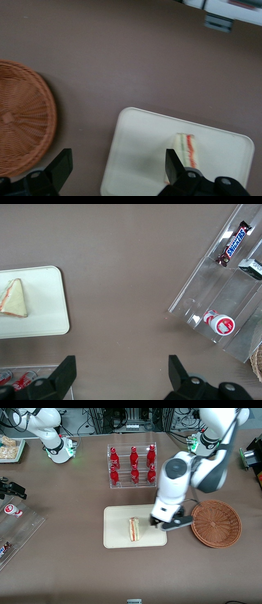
Question: Gripper needs to go left or right to reach the cream tray at (139,143)?
Answer: Right

Question: how far up or down should you move the gripper, in its own frame, to line up on the sandwich at (186,151)? Round it. Spell it out.
Answer: Down: seven centimetres

Question: The woven reddish-brown basket at (20,122) left of the gripper?
Answer: Yes

